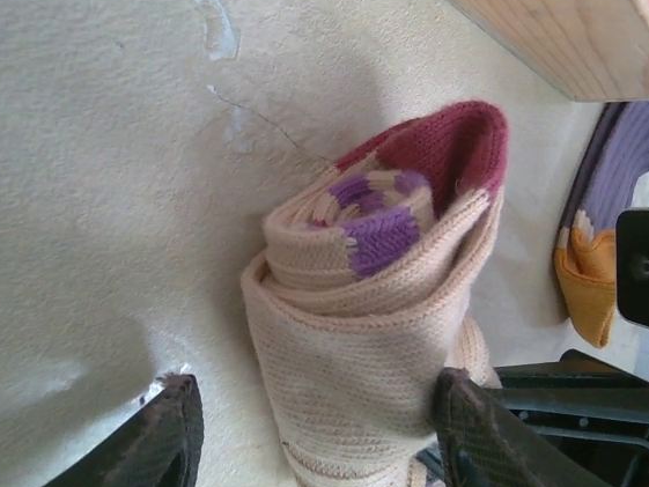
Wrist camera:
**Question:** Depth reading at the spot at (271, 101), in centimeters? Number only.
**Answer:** 11.0

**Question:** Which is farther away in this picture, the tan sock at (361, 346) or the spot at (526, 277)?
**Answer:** spot at (526, 277)

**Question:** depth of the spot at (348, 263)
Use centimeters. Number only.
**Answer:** 8.4

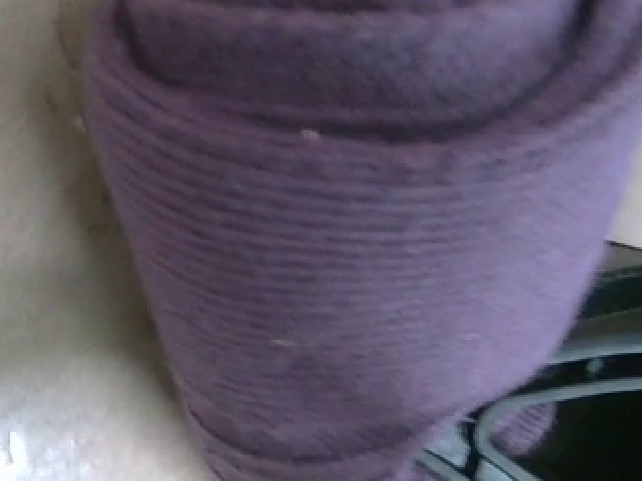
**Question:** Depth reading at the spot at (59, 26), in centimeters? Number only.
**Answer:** 8.9

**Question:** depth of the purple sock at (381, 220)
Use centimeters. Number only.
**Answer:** 7.5

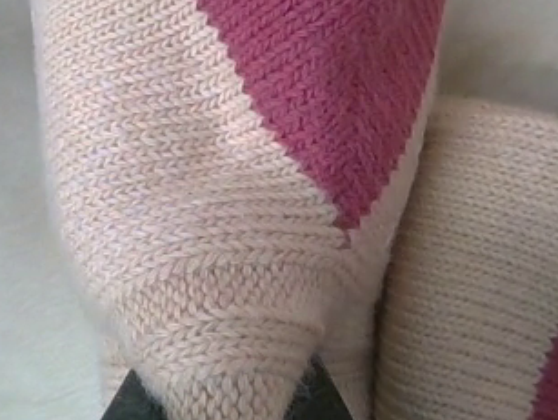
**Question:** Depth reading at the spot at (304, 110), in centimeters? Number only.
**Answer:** 8.4

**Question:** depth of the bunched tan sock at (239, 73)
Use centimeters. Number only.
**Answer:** 8.5

